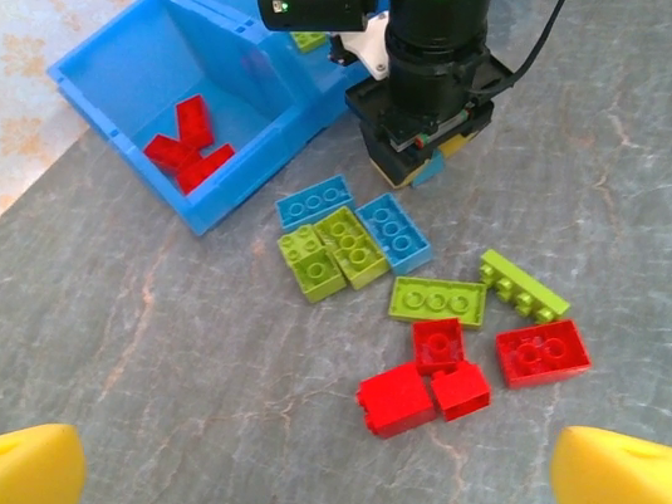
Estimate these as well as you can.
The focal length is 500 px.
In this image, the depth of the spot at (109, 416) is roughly 388 millimeters.
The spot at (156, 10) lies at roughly 522 millimeters from the camera.
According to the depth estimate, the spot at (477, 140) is 438 millimeters from the camera.
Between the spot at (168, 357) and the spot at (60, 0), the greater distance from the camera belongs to the spot at (60, 0).
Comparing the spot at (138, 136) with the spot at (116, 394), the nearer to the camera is the spot at (116, 394).
